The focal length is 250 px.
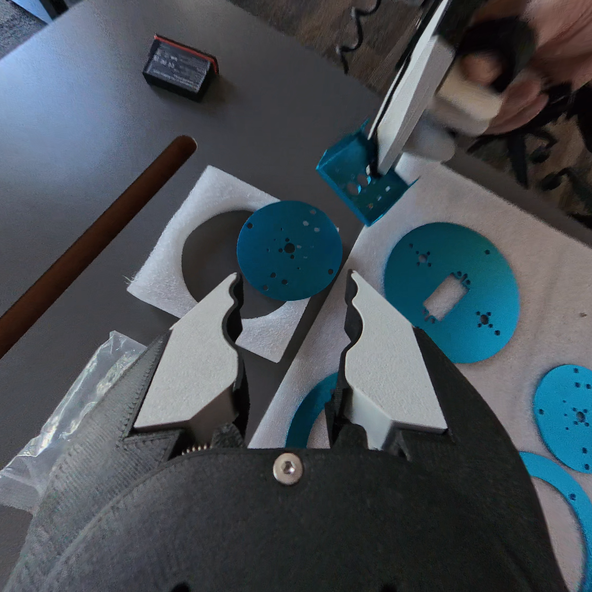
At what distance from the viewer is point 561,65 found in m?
0.161

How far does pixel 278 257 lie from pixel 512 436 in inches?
8.86

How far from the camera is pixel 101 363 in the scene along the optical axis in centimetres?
16.1

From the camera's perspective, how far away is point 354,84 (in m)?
0.248

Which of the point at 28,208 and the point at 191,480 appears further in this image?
the point at 28,208

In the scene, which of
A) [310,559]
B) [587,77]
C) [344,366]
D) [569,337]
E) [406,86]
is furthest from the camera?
[569,337]

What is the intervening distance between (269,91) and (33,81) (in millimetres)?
198

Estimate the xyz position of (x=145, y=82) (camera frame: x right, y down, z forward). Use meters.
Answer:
(-0.134, -0.191, 0.222)

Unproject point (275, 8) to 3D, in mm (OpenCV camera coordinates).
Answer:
(-99, -1363, 1176)

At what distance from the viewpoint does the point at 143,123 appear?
21.3cm

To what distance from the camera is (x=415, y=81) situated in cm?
12.9

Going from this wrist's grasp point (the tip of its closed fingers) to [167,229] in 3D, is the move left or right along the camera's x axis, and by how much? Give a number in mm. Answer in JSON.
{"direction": "left", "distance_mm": 94}

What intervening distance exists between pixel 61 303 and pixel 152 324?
0.064 metres

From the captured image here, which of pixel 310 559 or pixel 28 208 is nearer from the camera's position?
pixel 310 559

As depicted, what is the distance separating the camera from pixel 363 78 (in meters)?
1.161

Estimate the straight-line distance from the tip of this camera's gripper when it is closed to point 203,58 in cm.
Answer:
22.0

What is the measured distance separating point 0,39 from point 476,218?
1785 millimetres

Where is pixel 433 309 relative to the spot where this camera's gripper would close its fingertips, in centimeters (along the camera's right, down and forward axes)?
(11.3, 2.5, 5.1)

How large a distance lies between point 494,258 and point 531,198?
86 mm

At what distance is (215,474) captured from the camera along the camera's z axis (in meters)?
0.049

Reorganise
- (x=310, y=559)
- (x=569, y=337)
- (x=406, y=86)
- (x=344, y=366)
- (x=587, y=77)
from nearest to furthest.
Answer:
(x=310, y=559), (x=344, y=366), (x=406, y=86), (x=587, y=77), (x=569, y=337)

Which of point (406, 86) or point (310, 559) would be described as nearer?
point (310, 559)

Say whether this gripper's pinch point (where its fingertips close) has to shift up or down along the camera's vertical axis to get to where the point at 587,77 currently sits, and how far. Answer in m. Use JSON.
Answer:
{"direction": "up", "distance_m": 0.128}

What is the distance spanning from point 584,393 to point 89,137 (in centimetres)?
45.7

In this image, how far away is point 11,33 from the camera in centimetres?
98.6

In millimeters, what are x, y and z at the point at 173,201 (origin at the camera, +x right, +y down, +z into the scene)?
(-100, -77, 202)

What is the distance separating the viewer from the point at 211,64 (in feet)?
0.723
